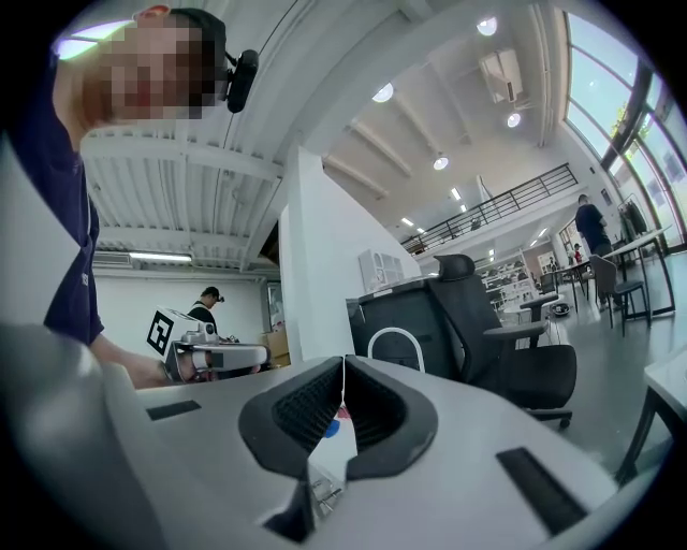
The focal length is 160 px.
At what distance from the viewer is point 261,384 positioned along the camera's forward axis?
0.065 meters

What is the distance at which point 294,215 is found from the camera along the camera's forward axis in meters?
1.050

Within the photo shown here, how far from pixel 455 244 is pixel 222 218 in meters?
6.332

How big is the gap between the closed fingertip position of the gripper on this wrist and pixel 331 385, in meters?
0.021

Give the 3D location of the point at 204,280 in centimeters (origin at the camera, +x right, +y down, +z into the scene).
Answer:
(-325.3, 3.8, 305.0)

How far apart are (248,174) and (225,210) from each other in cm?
92.0

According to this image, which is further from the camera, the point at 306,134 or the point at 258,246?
the point at 258,246

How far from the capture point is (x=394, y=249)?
3.411m

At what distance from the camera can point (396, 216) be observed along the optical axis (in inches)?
244.89

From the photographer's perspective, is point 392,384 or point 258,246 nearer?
point 392,384

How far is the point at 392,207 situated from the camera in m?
6.295

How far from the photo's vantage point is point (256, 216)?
85.33 inches

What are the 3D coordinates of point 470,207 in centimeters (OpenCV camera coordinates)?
(442.8, -253.0, 464.0)

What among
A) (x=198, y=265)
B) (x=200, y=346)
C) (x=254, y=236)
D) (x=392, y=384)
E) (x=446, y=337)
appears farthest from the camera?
(x=198, y=265)

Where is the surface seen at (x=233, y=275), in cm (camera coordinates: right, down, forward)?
(-268.0, -8.8, 343.1)

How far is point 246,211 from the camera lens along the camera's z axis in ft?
6.778

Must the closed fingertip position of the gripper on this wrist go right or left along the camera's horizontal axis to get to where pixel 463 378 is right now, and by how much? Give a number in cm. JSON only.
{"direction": "right", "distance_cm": 58.2}

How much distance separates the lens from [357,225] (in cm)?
292.9

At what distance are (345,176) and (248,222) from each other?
436.0 centimetres

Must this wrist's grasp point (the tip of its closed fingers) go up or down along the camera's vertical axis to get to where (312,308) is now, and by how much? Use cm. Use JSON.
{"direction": "down", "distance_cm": 10.2}

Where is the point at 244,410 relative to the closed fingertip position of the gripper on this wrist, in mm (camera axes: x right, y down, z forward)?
(-32, -2, -60)

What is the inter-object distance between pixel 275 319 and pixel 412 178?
6820 millimetres

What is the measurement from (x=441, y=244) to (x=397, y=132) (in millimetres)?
4050

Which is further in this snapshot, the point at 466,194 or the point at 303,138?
the point at 466,194

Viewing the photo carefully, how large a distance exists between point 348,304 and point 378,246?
1.948 m

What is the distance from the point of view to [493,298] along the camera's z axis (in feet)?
12.918

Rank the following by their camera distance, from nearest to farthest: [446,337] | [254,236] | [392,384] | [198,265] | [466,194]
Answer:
1. [392,384]
2. [446,337]
3. [254,236]
4. [198,265]
5. [466,194]
